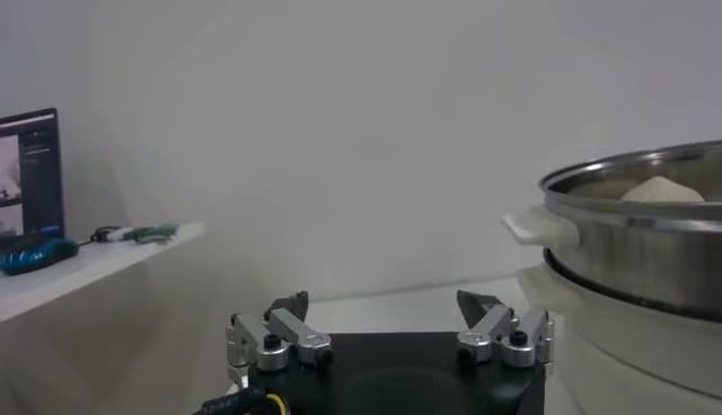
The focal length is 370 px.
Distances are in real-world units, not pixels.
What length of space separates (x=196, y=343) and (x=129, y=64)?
1.862ft

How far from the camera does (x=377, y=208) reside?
0.69 m

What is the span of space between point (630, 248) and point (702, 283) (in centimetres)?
4.0

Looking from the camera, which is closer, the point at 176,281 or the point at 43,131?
the point at 43,131

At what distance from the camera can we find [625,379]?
27.5 centimetres

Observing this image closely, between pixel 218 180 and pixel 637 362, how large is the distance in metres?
0.67

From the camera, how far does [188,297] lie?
2.512ft

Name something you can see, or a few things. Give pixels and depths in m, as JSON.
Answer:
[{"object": "steamer", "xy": [643, 254], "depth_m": 0.237}]

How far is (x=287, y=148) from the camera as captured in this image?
679 millimetres

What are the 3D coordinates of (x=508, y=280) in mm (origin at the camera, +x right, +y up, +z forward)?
(264, -127, 680)

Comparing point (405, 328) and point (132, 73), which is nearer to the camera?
point (405, 328)

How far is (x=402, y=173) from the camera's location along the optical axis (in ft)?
2.20

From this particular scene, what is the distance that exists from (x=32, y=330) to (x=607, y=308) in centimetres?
109.1

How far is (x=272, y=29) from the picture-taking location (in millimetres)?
638

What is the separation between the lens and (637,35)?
585mm

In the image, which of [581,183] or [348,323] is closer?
[581,183]

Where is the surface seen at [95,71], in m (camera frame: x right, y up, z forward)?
(-0.500, 0.259, 0.681)

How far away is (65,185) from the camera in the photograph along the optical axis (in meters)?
0.73
